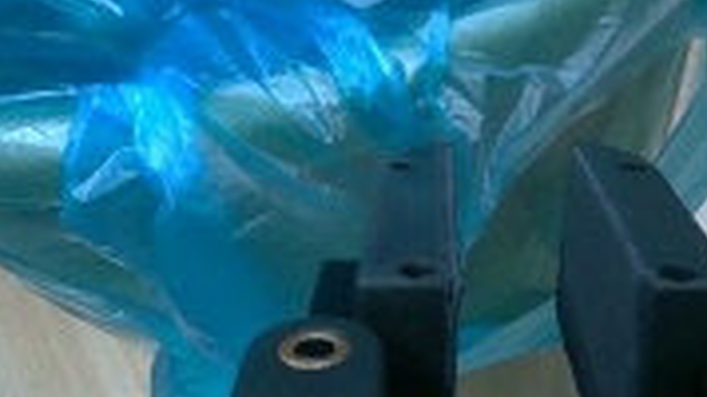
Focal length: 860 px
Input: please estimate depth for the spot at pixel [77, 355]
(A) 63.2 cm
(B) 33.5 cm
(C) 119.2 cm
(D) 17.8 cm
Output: (B)
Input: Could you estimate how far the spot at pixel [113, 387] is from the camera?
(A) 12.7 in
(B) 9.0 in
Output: (A)
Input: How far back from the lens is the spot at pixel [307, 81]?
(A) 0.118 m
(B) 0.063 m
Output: (A)
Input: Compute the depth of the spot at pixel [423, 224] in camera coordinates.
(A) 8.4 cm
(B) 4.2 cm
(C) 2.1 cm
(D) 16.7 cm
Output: (A)
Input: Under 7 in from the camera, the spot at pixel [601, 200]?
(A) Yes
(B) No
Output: (A)
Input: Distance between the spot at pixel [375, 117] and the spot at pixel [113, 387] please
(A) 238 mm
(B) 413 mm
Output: (A)
